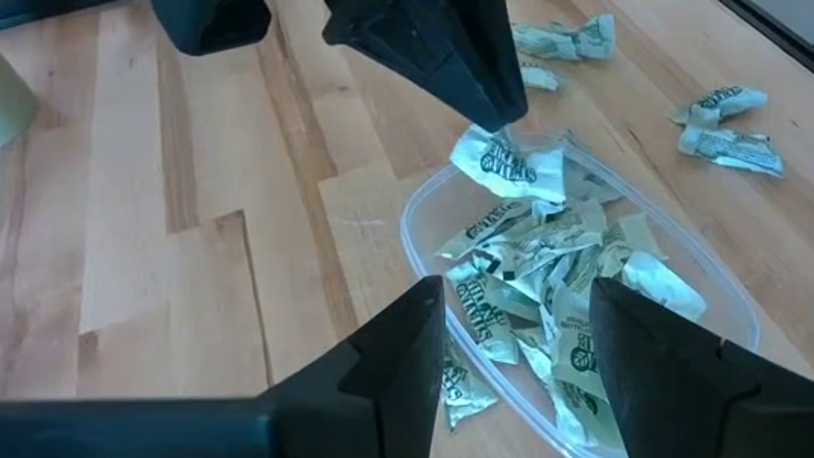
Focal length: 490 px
How distant is the pale wrapper at (734,149) from the gripper fingertips?
[A] 21.6 centimeters
[B] 6.1 centimeters
[C] 40.7 centimeters
[D] 11.5 centimeters
[A]
fingertips to the packet at (649,278), forward component along the tool axis only?
[A] 18.1 centimeters
[B] 29.1 centimeters
[C] 11.3 centimeters
[D] 7.1 centimeters
[D]
How far sideways must you move the gripper to be aligned with the packet at (649,278)?
[A] 5.6 centimeters to the right
[B] 5.6 centimeters to the left
[A]
